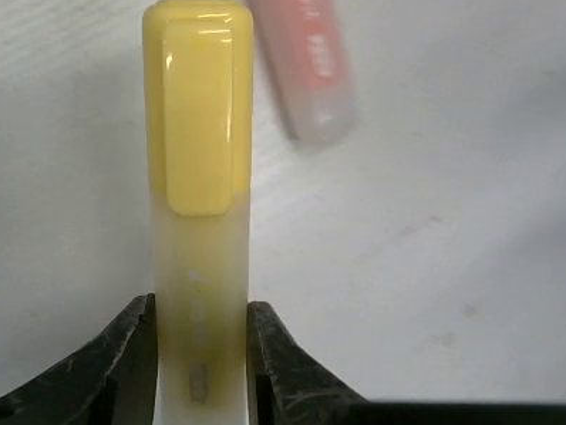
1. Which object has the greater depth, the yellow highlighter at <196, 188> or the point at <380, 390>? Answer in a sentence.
Out of the yellow highlighter at <196, 188> and the point at <380, 390>, the one further from the camera is the point at <380, 390>.
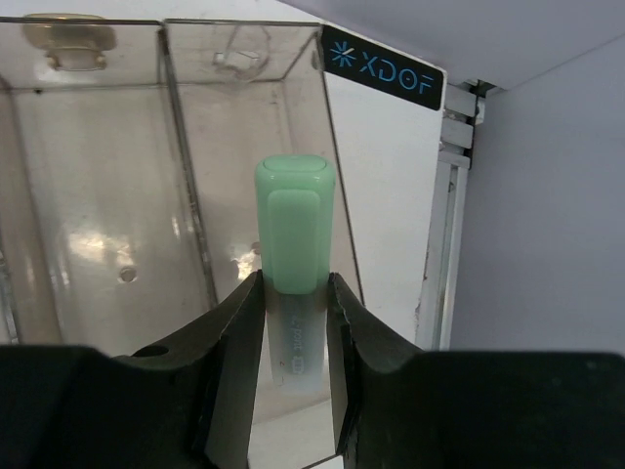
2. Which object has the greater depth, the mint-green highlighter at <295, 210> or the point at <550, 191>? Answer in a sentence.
Out of the mint-green highlighter at <295, 210> and the point at <550, 191>, the one further from the camera is the point at <550, 191>.
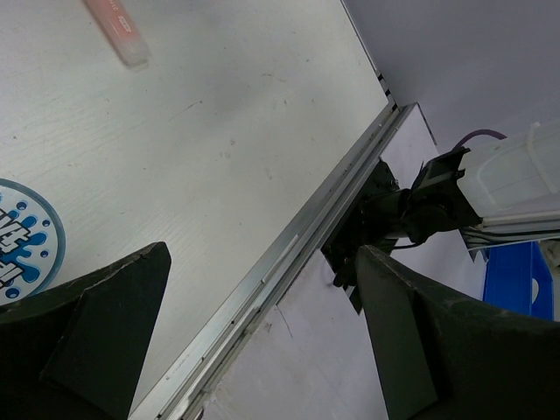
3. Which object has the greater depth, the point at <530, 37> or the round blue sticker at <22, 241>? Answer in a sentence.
Out of the point at <530, 37> and the round blue sticker at <22, 241>, the one further from the camera is the point at <530, 37>.
